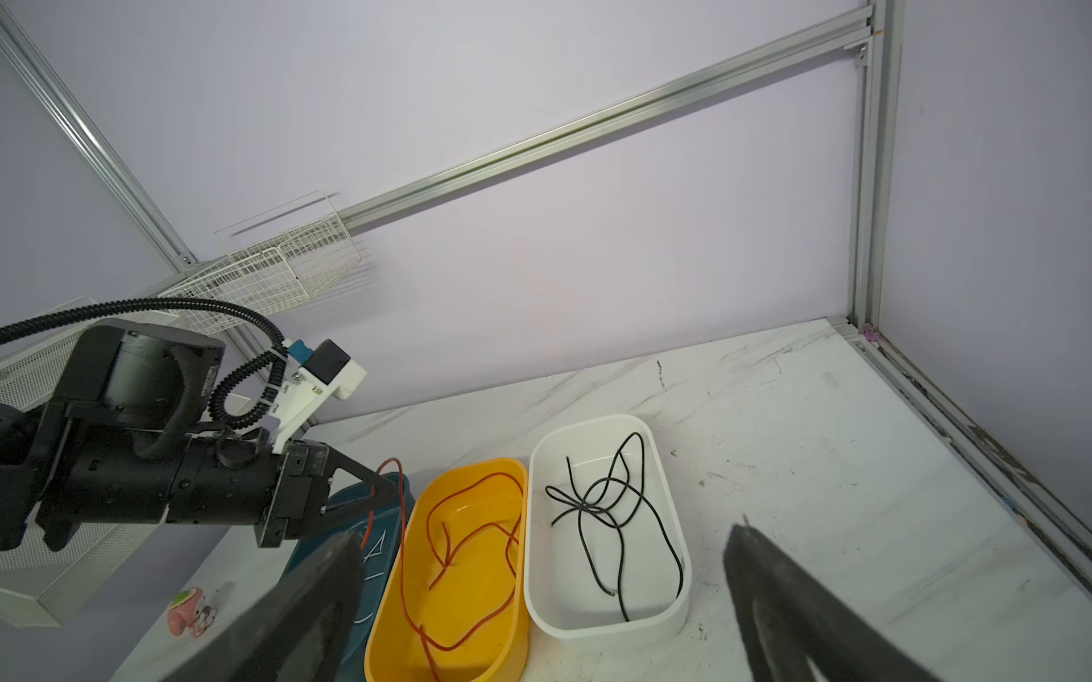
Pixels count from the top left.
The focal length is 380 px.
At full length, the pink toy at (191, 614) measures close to 63 millimetres.
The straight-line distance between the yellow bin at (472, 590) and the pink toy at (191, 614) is 422 millimetres.
